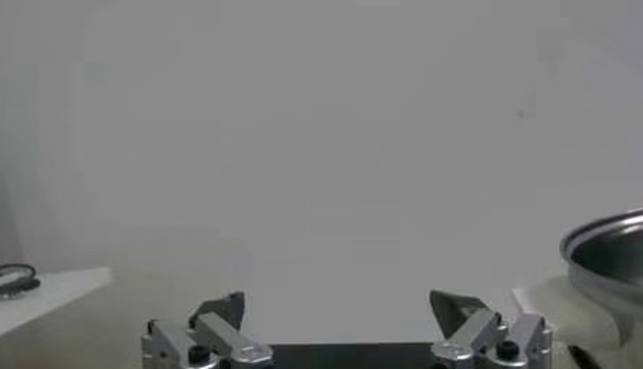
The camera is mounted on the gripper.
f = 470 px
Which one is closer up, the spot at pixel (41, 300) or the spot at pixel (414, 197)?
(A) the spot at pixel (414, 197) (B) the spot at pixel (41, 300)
B
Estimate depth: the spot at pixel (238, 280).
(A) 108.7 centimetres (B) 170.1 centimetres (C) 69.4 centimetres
C
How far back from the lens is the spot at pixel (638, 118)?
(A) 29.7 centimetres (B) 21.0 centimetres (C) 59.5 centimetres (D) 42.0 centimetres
C
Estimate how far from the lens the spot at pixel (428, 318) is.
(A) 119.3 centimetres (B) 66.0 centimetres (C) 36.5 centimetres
B
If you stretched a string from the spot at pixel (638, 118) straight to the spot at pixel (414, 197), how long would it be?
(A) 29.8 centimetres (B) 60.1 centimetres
A
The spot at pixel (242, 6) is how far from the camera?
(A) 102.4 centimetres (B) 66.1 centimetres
B
